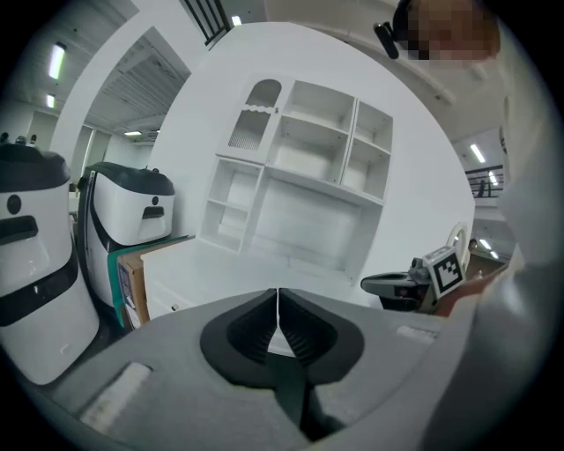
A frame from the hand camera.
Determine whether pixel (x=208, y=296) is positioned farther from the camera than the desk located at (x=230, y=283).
no
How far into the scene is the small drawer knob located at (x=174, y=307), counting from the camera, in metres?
Depth: 0.372 m.
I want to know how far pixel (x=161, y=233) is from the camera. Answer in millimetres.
Approximately 727 mm.
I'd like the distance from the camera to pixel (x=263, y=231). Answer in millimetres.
It's roughly 955 mm from the lens.
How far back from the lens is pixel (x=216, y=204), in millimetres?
Close to 817 mm.
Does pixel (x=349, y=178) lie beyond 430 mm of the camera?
yes
